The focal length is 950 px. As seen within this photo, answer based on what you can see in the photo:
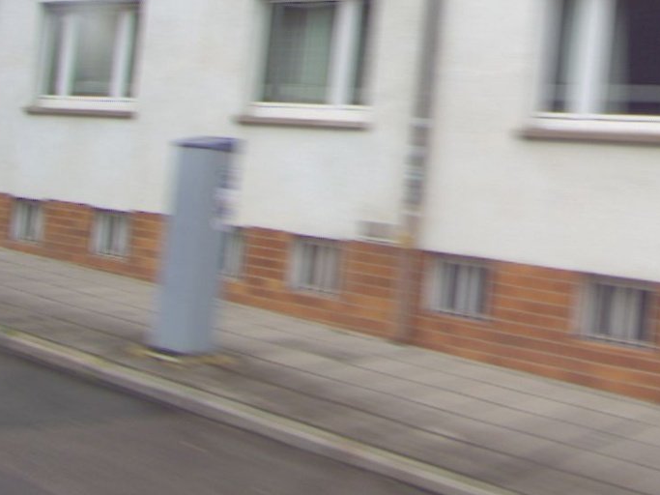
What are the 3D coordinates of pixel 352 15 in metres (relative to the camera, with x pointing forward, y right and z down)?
(10.11, 0.26, -2.33)

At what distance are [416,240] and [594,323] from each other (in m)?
2.04

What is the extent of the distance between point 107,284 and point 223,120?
7.51 feet

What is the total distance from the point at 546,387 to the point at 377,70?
3.61 metres

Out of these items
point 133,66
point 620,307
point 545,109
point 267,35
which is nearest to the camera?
point 620,307

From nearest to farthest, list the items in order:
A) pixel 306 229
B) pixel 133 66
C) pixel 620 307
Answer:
1. pixel 620 307
2. pixel 306 229
3. pixel 133 66

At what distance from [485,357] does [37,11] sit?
847 centimetres

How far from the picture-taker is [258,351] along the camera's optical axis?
8.54 meters

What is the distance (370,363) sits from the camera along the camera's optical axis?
8325 mm

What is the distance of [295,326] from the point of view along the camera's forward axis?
32.6 feet

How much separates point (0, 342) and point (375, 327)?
3177 millimetres

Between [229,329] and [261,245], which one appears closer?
[229,329]

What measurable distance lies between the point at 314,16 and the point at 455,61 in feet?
7.91

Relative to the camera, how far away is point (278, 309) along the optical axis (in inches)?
410

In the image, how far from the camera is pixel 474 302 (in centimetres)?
948

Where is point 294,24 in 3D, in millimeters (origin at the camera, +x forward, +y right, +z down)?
(11123, -370, -2436)

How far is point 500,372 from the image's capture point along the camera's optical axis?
8324 millimetres

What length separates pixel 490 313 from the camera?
853 cm

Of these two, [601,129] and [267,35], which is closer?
[601,129]

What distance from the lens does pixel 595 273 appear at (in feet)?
25.7

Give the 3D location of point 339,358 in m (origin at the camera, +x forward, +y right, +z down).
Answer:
(8.46, 0.11, 0.92)

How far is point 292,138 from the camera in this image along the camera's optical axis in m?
10.5

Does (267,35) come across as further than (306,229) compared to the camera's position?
Yes
